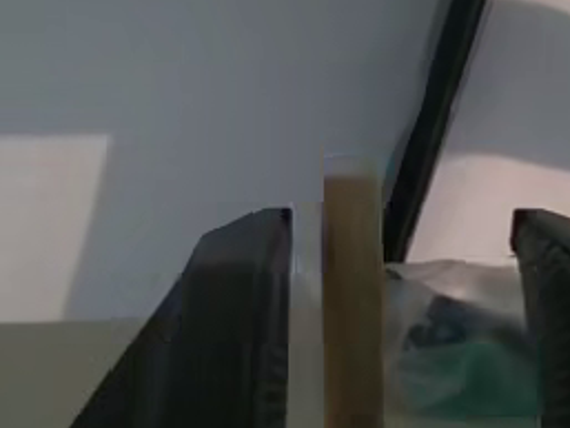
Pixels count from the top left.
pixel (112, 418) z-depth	7 centimetres
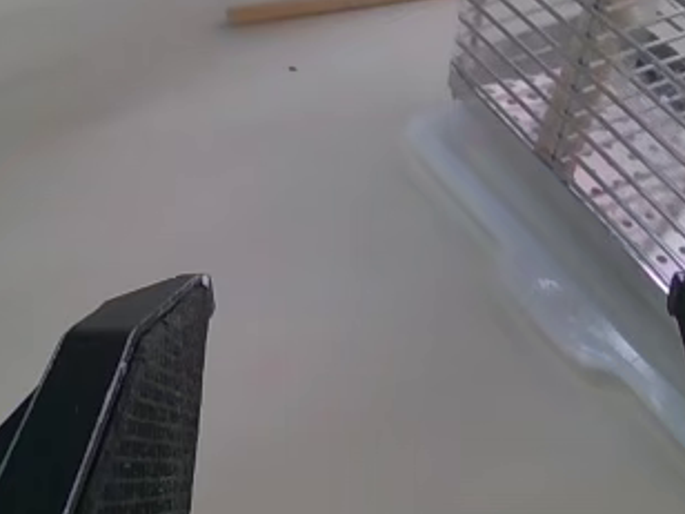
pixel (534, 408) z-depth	27 centimetres
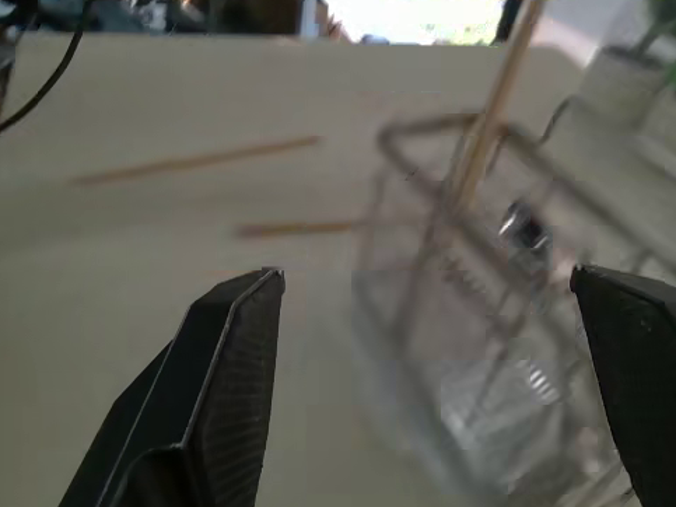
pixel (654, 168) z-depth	62 centimetres
